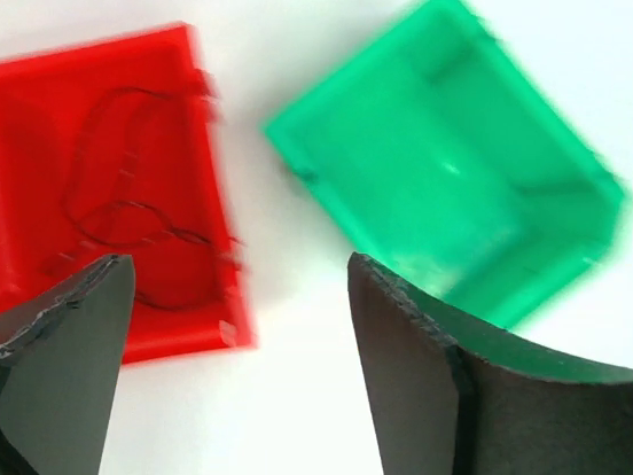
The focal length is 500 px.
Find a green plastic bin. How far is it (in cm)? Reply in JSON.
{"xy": [454, 177], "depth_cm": 31.4}
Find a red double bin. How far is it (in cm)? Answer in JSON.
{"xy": [80, 183], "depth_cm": 32.8}
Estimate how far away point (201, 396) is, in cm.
31.8
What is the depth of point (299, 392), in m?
0.32
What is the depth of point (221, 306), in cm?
30.5
